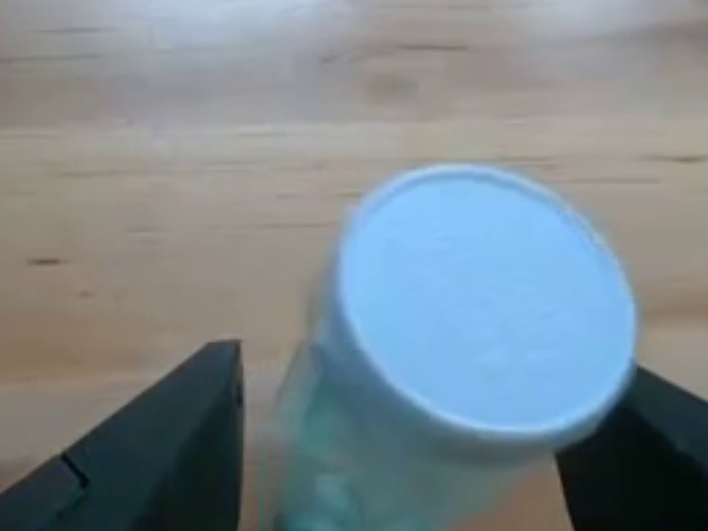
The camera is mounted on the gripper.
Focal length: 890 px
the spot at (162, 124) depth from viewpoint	16 cm
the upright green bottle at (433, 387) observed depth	7 cm
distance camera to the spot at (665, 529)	8 cm
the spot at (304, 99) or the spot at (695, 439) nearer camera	The spot at (695, 439)
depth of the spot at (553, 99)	18 cm
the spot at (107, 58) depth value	16 cm
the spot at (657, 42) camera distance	19 cm
